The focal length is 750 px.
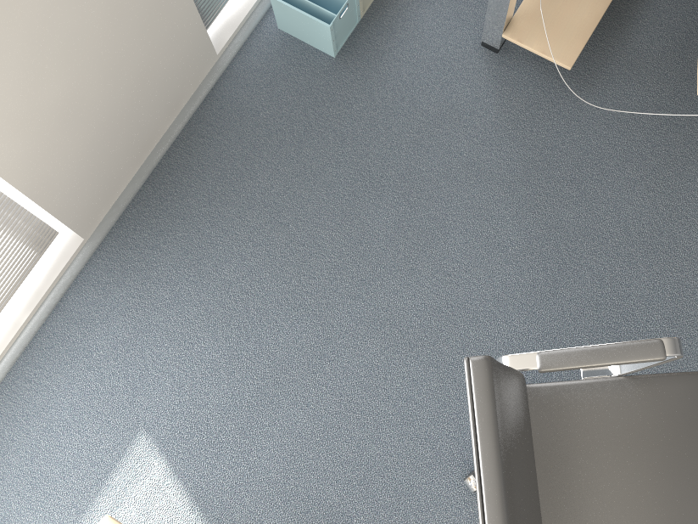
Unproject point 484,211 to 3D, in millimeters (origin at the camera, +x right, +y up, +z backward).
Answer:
(461, 173, -2539)

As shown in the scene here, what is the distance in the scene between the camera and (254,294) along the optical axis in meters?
2.52

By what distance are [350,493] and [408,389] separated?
14.4 inches

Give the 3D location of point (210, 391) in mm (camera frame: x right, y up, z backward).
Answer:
(-444, -414, -2437)

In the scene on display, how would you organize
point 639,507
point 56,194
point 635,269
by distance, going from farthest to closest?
point 635,269
point 56,194
point 639,507

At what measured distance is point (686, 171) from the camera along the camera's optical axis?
2.53 m

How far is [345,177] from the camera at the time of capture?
8.56 feet

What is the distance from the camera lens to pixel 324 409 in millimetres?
2396

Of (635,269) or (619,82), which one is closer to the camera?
(635,269)

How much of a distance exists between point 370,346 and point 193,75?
112cm

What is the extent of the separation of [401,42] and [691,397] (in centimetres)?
160

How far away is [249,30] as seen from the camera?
277cm

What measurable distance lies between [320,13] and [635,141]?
1.18 metres

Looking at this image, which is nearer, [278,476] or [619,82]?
[278,476]

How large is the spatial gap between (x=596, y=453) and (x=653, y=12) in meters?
1.72

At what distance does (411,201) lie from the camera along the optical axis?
2567 millimetres

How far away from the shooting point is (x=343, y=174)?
261cm

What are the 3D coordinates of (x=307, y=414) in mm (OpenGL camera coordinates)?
(-131, -482, -2395)

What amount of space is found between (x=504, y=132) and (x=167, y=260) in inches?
48.8

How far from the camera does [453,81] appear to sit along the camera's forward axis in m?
2.68

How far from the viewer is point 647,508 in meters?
1.75

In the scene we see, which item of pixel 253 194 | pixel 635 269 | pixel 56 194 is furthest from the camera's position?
pixel 253 194
